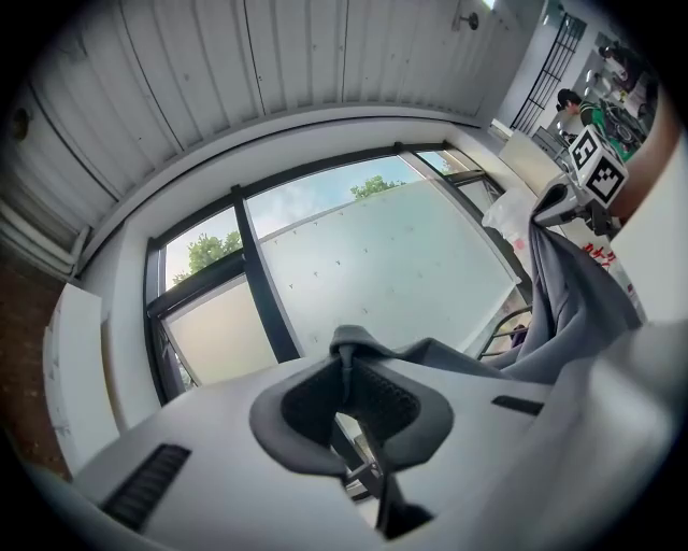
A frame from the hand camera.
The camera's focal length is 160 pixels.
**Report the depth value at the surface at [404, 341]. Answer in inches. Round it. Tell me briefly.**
Close to 31 in.

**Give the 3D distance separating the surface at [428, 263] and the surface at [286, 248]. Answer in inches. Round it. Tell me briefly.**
~36 in

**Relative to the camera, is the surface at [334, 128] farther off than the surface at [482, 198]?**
No

